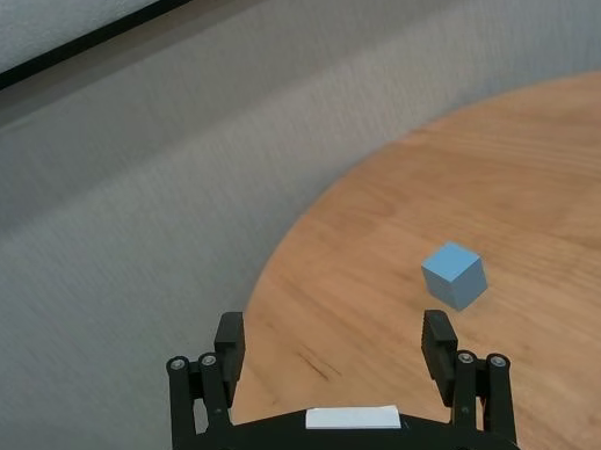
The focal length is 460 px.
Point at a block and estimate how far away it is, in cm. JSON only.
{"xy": [453, 271], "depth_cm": 31.1}
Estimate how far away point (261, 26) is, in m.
0.46
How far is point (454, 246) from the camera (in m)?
0.33
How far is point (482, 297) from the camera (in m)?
0.32
